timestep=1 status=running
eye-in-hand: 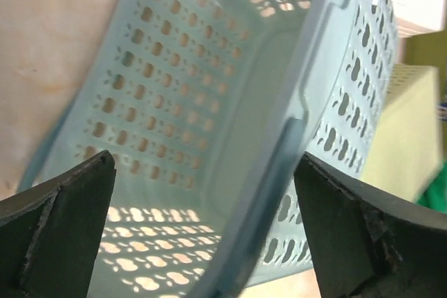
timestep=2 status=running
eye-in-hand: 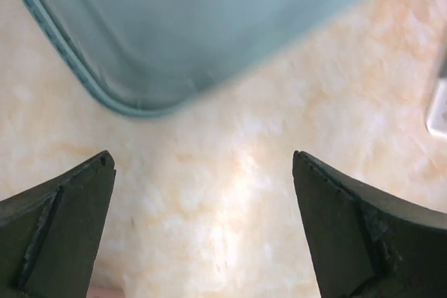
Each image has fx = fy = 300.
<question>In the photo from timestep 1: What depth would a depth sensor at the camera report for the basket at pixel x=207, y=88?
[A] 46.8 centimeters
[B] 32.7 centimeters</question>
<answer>B</answer>
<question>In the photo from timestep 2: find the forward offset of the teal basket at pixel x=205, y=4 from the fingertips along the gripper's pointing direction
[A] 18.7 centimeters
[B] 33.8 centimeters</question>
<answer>A</answer>
